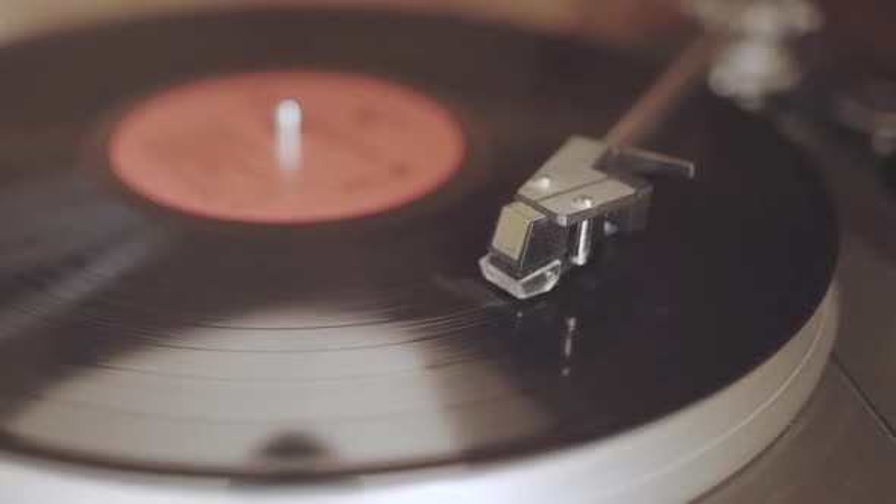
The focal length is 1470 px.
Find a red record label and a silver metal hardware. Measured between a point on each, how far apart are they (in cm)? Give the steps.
Red record label: pixel (298, 169), depth ≈ 39.8 cm
Silver metal hardware: pixel (571, 211), depth ≈ 31.3 cm
Gap across the image ≈ 6.8 cm
Depth gap = 39.8 − 31.3 = 8.5 cm
Straight-line distance = √(gap across the image² + depth gap²) = √(6.8² + 8.5²) = 10.9 cm
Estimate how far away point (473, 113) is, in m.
0.42
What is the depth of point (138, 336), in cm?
31.1
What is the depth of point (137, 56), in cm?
44.5
